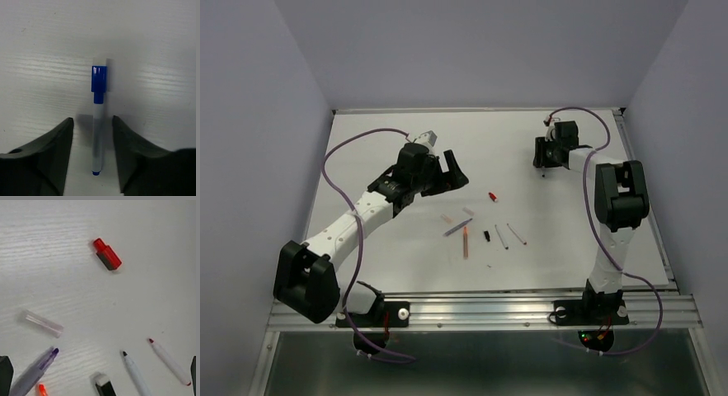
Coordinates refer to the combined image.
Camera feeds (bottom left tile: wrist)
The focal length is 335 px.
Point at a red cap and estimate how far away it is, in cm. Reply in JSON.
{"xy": [107, 254], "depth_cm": 32.7}
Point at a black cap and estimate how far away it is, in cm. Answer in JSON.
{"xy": [105, 390], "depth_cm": 34.3}
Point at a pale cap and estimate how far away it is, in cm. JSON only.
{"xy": [42, 322], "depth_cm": 30.3}
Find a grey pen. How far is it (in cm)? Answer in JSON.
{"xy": [31, 382], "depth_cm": 30.3}
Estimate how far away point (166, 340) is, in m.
0.396
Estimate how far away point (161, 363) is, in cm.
39.5
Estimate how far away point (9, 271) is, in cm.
28.6
